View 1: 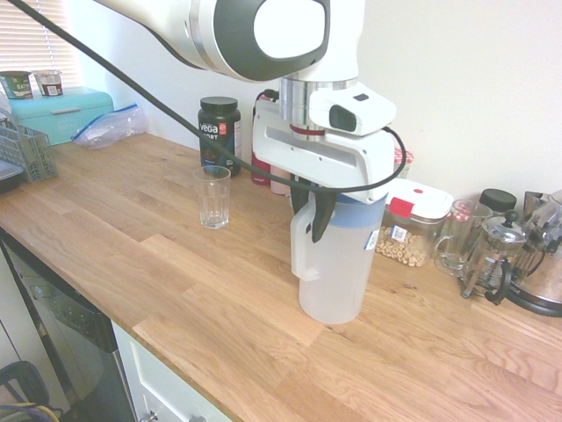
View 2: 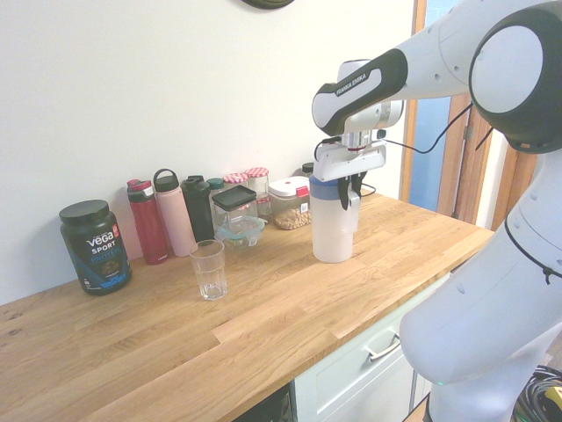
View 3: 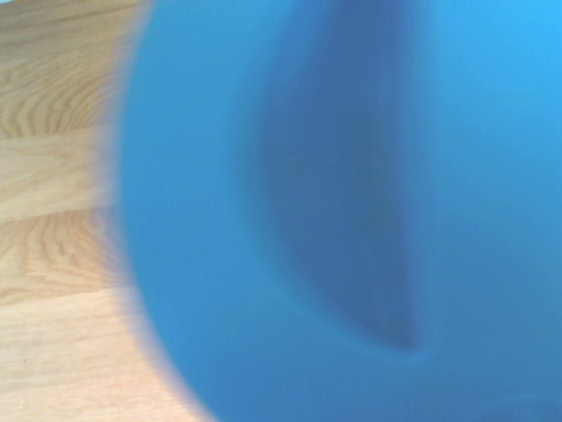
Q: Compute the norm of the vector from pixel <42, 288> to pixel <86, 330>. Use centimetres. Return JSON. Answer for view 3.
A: {"value_cm": 3.7}
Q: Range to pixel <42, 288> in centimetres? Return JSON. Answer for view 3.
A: {"value_cm": 32.2}
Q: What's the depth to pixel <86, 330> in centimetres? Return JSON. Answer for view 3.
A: {"value_cm": 32.0}
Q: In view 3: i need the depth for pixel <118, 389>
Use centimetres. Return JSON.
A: {"value_cm": 31.6}
